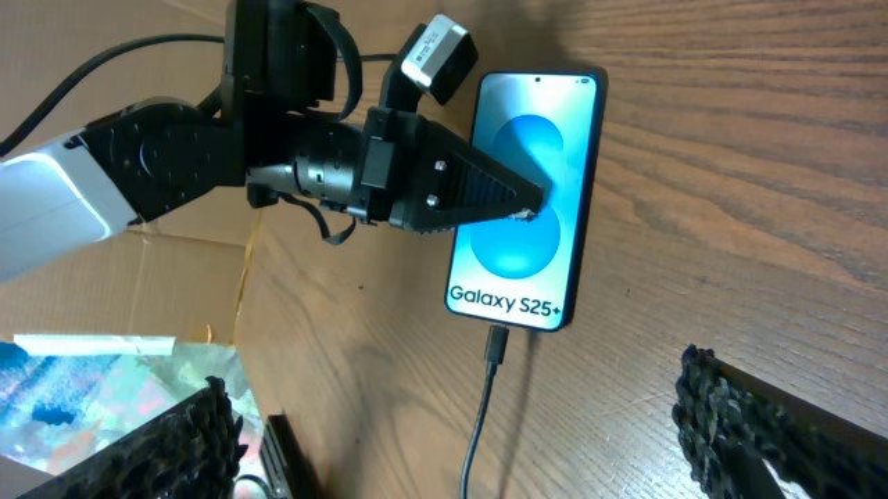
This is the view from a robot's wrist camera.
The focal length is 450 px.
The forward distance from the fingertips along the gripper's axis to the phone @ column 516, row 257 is 18.3 cm.
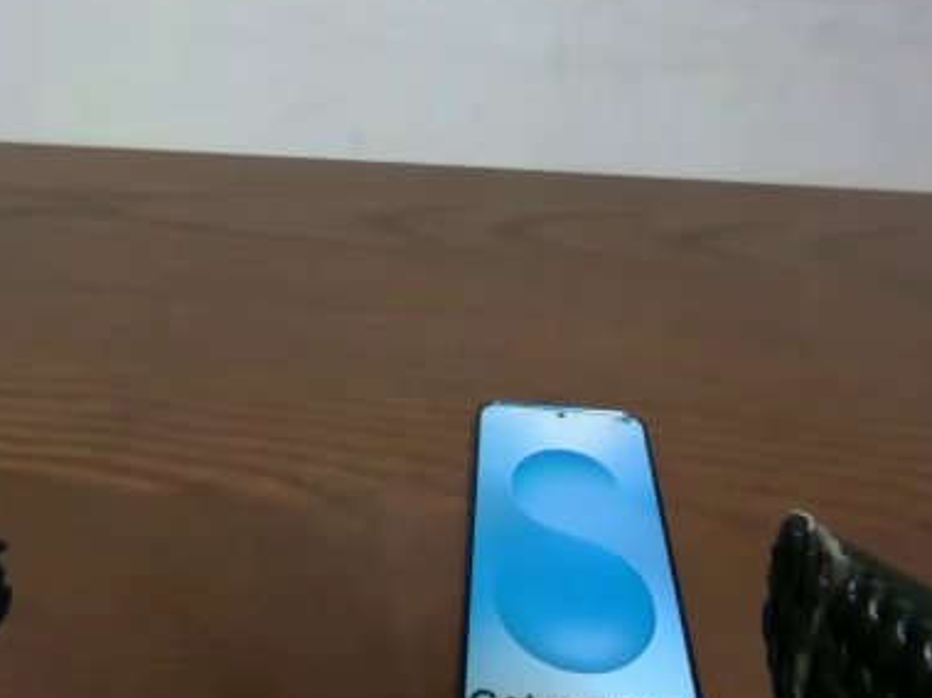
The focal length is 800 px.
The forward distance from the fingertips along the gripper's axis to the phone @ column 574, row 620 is 12.2 cm.
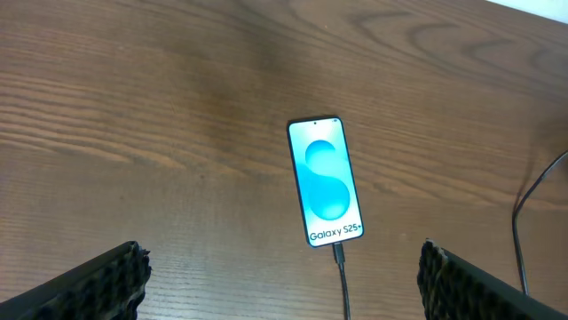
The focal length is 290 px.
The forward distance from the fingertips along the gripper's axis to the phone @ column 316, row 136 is 27.5 cm.
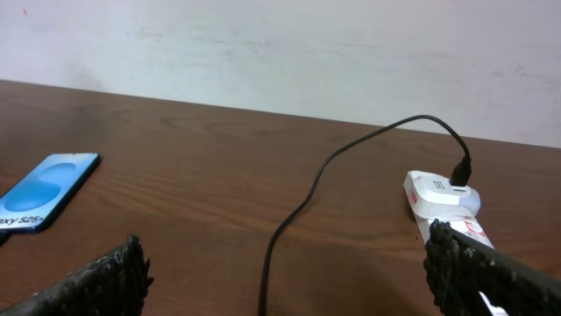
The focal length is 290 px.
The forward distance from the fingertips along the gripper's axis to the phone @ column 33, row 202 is 20.7 cm.
